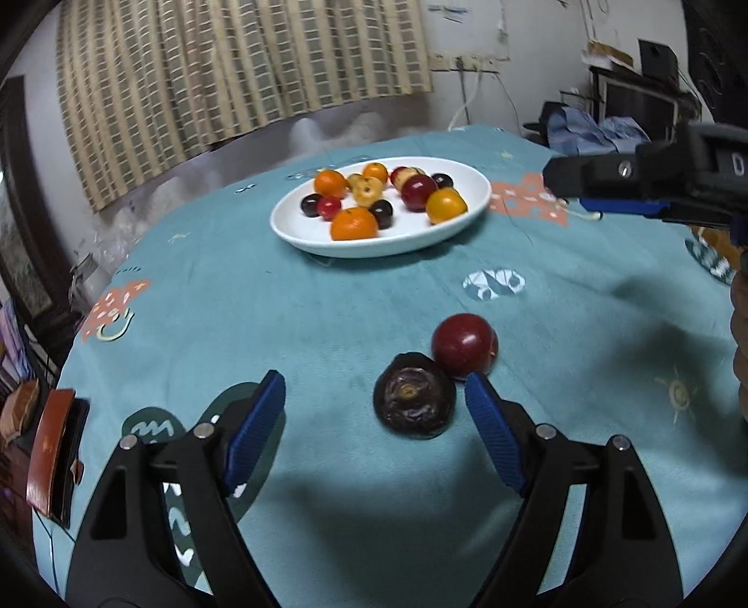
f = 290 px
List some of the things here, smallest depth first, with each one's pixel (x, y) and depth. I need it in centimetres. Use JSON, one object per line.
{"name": "small red fruit", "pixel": [462, 344], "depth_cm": 14.7}
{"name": "orange tangerine", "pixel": [357, 223], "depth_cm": 25.2}
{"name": "white plate", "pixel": [409, 231], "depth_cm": 28.6}
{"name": "small red fruit", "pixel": [415, 192], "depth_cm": 29.6}
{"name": "small red fruit", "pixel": [327, 207], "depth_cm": 32.1}
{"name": "small yellow fruit", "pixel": [367, 191], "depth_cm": 32.6}
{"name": "small black fruit", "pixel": [308, 204], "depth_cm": 33.8}
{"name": "orange tangerine", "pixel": [327, 182], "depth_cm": 35.7}
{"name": "orange tangerine", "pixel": [378, 170], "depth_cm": 36.0}

